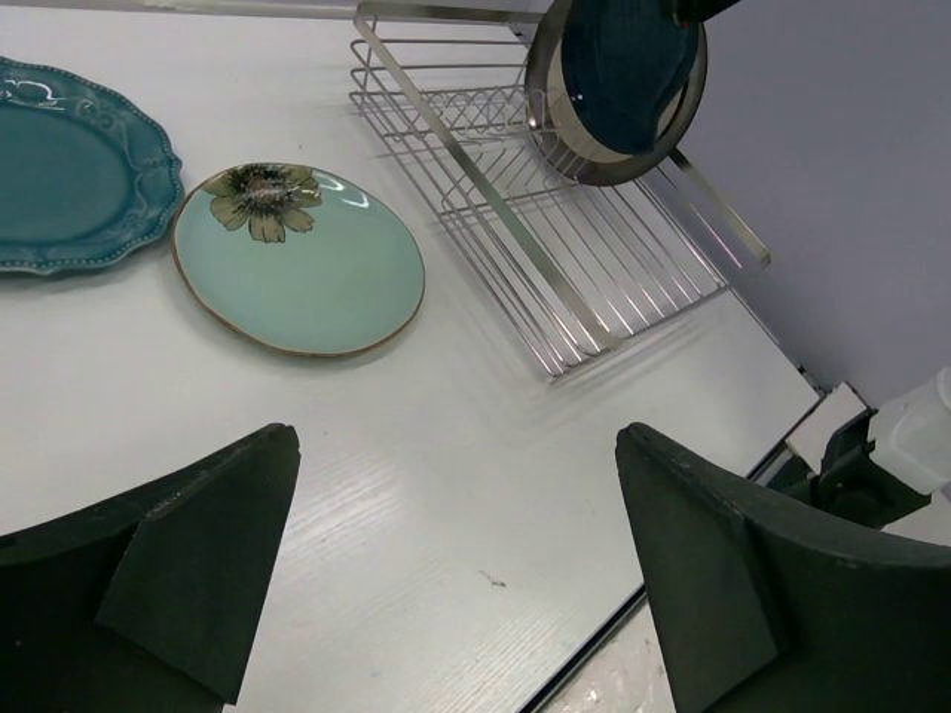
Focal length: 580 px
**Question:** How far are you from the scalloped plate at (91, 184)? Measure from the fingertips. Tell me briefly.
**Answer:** Around 43 centimetres, I'd say.

